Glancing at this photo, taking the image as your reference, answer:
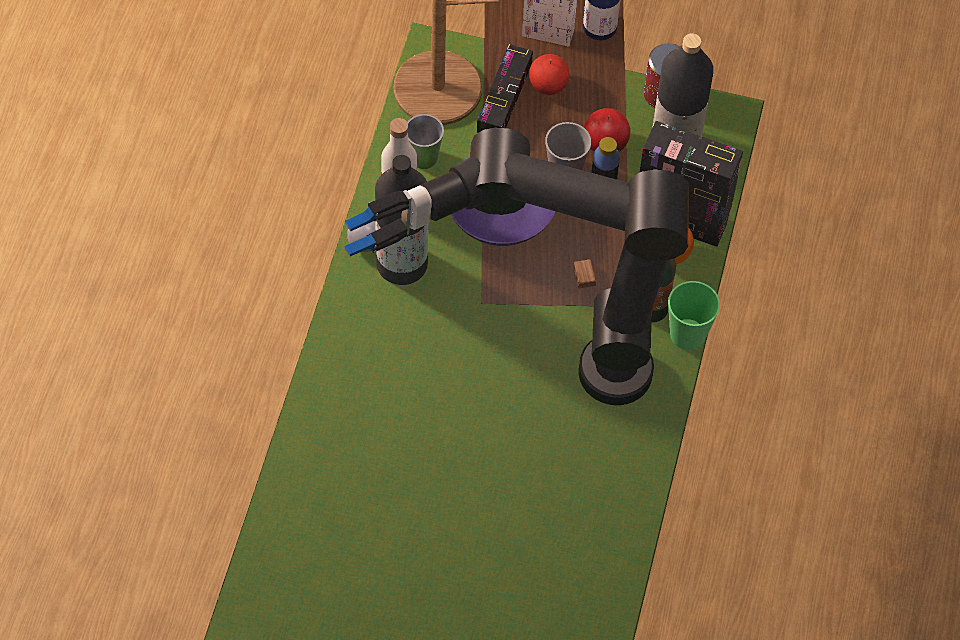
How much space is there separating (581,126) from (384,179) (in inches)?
17.32

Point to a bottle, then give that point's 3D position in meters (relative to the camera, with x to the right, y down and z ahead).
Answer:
(606, 158), at (0.217, -0.277, 4.251)

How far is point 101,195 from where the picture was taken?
5320 mm

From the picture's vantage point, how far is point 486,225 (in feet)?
14.06

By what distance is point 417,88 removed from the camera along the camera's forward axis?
173.82 inches

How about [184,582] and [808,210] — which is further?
[808,210]

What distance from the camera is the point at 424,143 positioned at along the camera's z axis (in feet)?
14.30

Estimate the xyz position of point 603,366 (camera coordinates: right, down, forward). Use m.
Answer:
(0.201, 0.076, 4.027)

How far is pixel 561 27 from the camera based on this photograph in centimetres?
444.2

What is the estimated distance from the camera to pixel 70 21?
5.55 meters

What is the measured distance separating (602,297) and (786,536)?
3.712ft

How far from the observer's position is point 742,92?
549.7cm

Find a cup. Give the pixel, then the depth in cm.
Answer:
(425, 139), 435.0 cm

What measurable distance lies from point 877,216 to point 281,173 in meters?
1.29

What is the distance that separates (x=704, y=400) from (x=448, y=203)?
4.574ft

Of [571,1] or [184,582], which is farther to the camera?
[184,582]

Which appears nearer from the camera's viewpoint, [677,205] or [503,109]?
[677,205]

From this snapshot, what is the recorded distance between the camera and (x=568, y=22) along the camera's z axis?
4.42m

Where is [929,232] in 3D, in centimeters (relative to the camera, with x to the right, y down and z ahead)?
(96.6, -18.8, 532.5)
